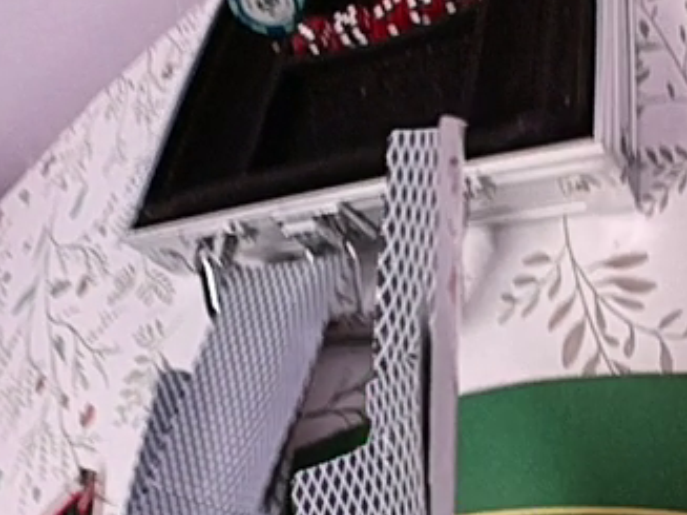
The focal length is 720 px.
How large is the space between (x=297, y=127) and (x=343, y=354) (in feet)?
0.359

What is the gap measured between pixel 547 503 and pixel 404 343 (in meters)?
0.079

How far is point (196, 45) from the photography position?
16.59 inches

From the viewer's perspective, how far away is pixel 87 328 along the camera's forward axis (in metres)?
0.343

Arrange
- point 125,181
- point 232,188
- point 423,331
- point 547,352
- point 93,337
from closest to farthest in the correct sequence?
point 423,331, point 547,352, point 232,188, point 93,337, point 125,181

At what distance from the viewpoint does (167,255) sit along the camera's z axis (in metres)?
0.297

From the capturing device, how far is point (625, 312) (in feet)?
0.608

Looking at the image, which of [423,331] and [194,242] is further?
[194,242]

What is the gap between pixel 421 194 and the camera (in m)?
0.134

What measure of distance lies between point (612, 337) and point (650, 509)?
0.162ft

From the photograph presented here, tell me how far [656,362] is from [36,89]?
0.507 metres

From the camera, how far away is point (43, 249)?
420mm

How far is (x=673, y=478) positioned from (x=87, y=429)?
251 millimetres

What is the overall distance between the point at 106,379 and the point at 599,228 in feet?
0.742

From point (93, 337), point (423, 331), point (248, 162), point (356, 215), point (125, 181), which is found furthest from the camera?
point (125, 181)

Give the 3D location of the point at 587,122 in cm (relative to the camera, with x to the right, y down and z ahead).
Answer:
(6.6, -3.7, 18.6)

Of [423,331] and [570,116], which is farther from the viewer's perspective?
[570,116]

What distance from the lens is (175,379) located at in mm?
252

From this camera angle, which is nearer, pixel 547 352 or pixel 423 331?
pixel 423 331

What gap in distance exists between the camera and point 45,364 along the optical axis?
1.168 ft

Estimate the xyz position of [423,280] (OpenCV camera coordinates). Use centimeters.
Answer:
(1.4, 0.4, 12.7)

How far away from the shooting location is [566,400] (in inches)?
7.15

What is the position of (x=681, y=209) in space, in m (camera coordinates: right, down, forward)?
(0.096, -0.015, 0.189)
